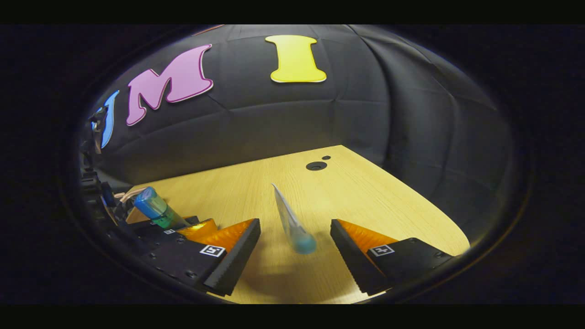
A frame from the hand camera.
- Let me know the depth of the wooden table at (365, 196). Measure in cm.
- 21.6 cm
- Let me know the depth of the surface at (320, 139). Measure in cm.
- 46.0 cm
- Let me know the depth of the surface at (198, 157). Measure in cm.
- 39.1 cm
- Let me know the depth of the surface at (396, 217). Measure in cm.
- 15.3 cm
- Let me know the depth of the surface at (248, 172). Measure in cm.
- 37.7 cm
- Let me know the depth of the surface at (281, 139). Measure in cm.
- 42.9 cm
